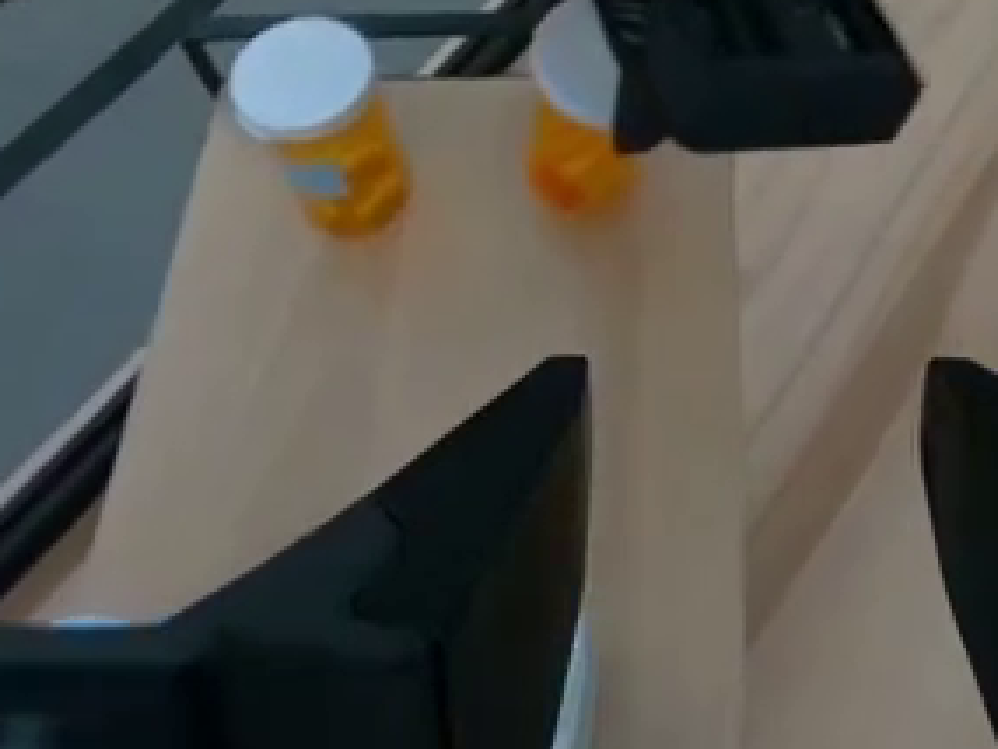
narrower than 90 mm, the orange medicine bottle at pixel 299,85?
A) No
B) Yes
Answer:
B
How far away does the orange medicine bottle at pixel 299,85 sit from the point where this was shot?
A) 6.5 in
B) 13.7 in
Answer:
B
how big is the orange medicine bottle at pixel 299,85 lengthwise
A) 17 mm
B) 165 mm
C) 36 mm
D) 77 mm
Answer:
D
